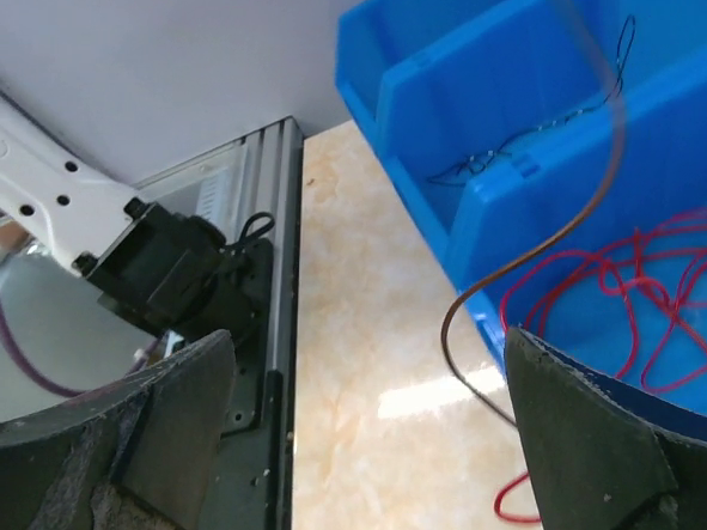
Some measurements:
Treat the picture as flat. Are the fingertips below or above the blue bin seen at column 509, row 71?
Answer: below
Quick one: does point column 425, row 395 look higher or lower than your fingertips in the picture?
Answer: lower
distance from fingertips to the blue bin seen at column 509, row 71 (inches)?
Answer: roughly 12.2 in
